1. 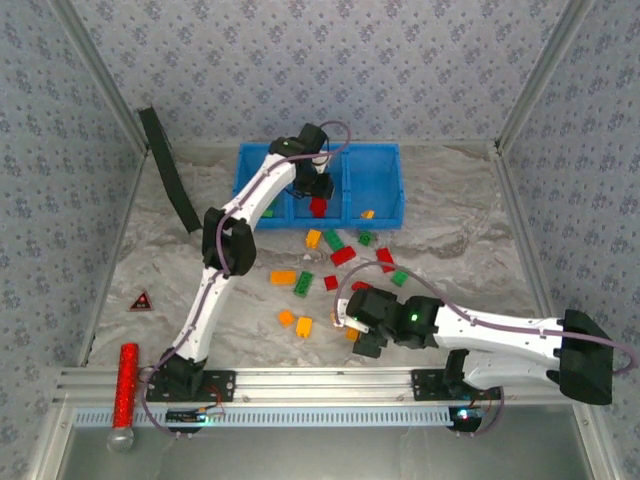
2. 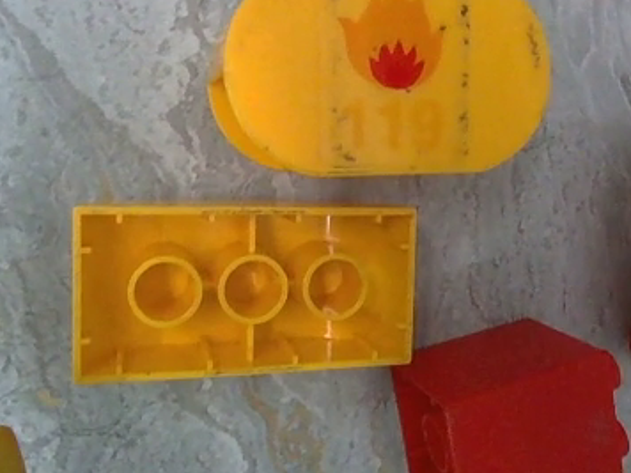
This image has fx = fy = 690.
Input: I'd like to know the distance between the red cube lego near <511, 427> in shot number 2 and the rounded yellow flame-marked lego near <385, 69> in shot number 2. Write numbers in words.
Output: eight centimetres
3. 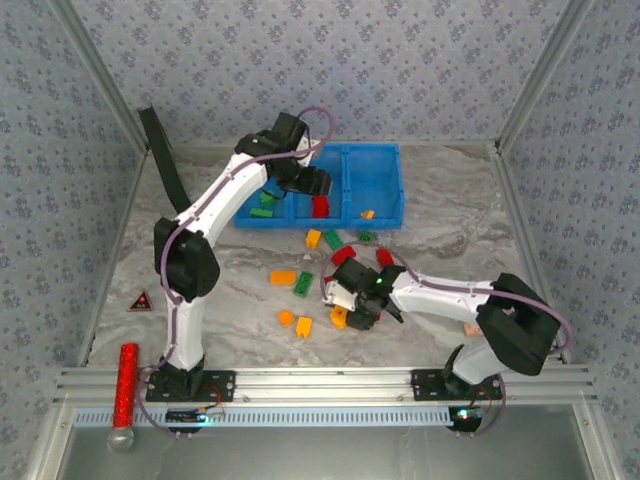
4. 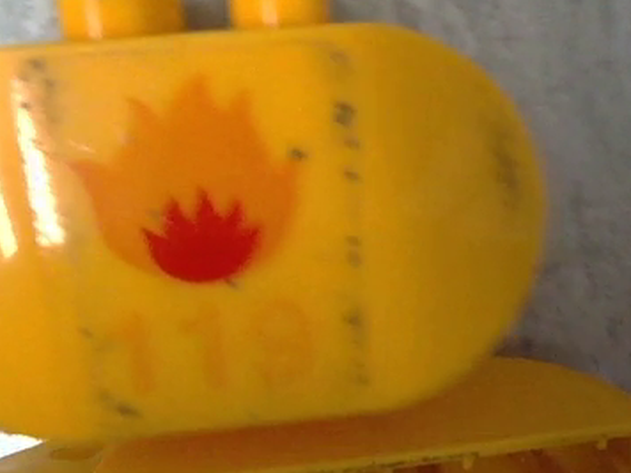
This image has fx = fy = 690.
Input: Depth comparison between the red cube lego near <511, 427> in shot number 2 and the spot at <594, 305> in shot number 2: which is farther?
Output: the spot at <594, 305> in shot number 2
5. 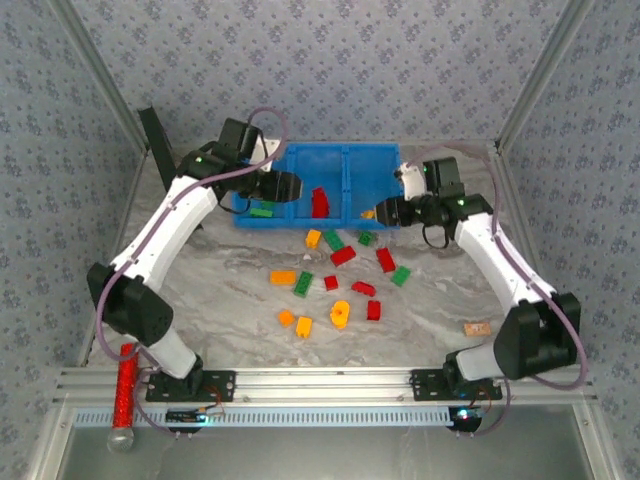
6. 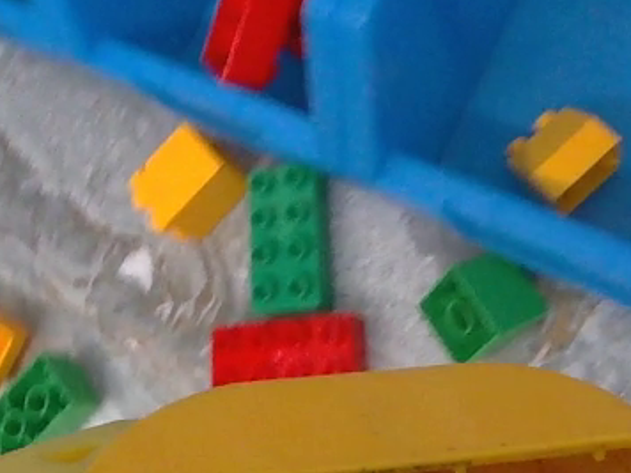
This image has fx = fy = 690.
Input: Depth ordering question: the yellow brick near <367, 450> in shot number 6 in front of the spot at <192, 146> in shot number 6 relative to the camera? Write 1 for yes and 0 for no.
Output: 1
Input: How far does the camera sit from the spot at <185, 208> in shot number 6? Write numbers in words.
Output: thirty-one centimetres
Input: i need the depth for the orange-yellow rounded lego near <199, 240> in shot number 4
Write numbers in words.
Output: six centimetres
